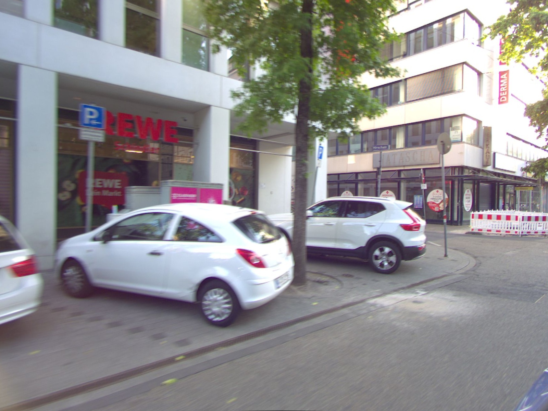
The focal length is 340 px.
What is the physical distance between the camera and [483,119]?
21982mm

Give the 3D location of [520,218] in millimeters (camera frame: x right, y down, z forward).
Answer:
(12100, 593, 16364)

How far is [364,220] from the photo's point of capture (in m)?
7.78

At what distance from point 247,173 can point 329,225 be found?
6.84 meters

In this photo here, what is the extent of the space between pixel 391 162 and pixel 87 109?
68.6 ft

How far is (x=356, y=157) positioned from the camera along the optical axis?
2643 centimetres

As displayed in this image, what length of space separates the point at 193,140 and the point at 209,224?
578 centimetres

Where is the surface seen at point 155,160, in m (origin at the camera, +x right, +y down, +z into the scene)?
(-4.08, -1.48, 11.80)

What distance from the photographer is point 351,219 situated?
7892mm

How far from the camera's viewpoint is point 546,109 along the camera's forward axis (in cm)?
1739

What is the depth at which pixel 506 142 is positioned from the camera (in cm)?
2449

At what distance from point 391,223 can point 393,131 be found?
21.0 metres

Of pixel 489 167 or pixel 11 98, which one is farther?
pixel 489 167

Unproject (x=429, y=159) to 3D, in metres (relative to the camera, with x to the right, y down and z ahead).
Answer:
(10.11, -2.88, 21.78)

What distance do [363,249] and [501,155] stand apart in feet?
70.9

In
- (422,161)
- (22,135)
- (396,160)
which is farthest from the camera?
(396,160)

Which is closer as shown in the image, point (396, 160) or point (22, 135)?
point (22, 135)

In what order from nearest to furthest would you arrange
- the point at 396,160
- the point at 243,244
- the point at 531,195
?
1. the point at 243,244
2. the point at 396,160
3. the point at 531,195

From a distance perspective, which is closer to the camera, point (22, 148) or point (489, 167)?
point (22, 148)

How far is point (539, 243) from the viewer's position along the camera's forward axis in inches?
498

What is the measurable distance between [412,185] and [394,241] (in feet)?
77.9

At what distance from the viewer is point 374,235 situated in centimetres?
758

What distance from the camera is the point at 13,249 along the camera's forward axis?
12.5ft
